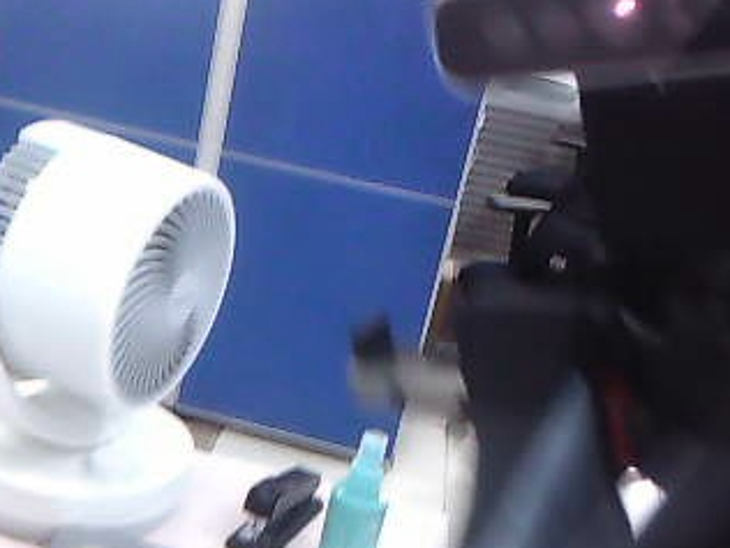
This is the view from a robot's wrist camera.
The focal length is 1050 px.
Does the gap between the lens and the point at (460, 45) exceed 17 in? No.
Q: distance between the point at (460, 45) and the point at (534, 160)? 150.7 in.
Any idea how far the point at (188, 405) is from the point at (195, 528)? 78.4 in.
Say how far the point at (56, 112) is from the point at (65, 347). 84.0 in.
Which is the more distant of the point at (188, 405) and the point at (65, 347)? The point at (188, 405).
Give me the depth of the point at (534, 160). 155.7 in.
how far away is the point at (56, 112) from the camera in this shot 107.5 in.
Find the depth of the point at (142, 202). 29.3 in.
